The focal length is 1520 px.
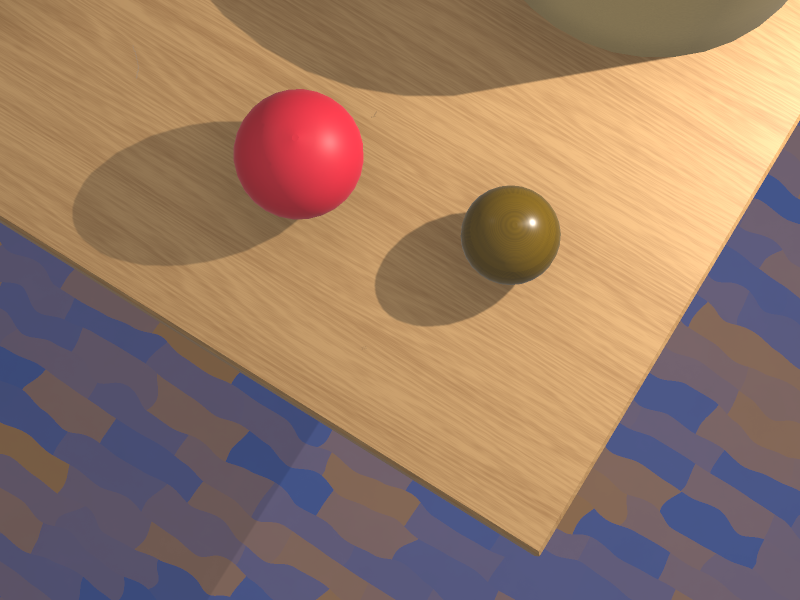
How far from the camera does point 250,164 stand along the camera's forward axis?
2.481 ft

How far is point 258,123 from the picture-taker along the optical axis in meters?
0.755

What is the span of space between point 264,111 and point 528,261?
152 millimetres

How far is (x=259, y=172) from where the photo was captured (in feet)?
2.473

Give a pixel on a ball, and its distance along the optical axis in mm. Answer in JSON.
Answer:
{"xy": [298, 154], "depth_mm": 746}

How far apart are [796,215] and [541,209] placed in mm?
928

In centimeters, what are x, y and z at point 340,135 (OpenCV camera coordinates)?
(-3.0, -8.2, 75.6)

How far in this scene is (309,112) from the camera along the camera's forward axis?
0.752m

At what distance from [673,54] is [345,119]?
189mm

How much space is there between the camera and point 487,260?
765mm

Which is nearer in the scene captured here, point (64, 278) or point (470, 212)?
point (470, 212)

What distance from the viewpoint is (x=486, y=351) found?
0.799 meters

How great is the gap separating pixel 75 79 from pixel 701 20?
1.089 feet

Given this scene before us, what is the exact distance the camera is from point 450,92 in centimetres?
82.0

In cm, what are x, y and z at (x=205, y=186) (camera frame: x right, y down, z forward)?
(-10.4, -6.1, 81.0)

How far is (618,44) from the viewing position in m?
0.810

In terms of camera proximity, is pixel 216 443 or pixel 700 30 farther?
pixel 216 443

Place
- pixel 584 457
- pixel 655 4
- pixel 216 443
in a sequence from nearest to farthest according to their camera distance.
pixel 655 4 → pixel 584 457 → pixel 216 443
